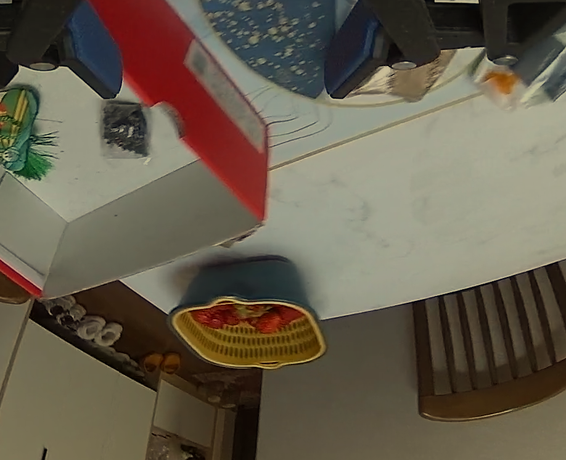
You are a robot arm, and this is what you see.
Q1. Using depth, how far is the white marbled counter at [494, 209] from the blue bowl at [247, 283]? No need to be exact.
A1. 29 cm.

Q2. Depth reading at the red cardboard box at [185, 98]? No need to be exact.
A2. 29 cm.

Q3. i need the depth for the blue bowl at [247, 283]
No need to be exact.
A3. 51 cm.

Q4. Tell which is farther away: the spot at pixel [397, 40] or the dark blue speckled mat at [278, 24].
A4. The dark blue speckled mat at [278, 24].

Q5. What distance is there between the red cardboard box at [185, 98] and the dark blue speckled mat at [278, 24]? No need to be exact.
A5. 10 cm.

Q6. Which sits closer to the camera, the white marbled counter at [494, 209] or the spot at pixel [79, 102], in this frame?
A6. The spot at pixel [79, 102].

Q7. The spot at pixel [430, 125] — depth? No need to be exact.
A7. 40 cm.

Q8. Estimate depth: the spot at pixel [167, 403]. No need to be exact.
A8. 274 cm.

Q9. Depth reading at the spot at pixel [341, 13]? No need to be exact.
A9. 32 cm.

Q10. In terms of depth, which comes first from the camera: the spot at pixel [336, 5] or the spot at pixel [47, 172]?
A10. The spot at pixel [336, 5].

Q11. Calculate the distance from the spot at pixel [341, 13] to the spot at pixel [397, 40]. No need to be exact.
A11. 26 cm.

